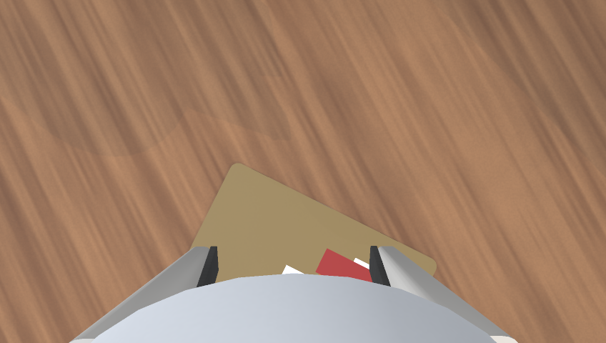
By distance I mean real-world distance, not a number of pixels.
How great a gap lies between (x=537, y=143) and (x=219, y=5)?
132 millimetres

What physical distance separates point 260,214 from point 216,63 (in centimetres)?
6.1

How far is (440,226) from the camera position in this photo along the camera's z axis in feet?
0.56

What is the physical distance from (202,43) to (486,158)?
11.7cm

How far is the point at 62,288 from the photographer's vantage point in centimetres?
17.6

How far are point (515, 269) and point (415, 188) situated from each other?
0.05 metres

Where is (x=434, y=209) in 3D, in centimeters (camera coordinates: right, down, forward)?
(4.9, 1.4, 17.1)

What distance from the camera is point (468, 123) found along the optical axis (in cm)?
17.2

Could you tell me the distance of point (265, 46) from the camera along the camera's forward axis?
177mm

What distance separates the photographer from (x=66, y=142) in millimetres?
179

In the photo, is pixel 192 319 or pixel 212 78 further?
pixel 212 78

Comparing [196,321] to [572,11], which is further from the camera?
[572,11]

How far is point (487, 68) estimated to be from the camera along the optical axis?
0.17 m

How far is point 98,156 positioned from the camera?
178 mm

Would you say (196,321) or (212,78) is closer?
(196,321)

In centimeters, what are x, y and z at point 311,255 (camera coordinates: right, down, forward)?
(0.3, 3.2, 17.2)

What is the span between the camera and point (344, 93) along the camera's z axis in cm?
17.5
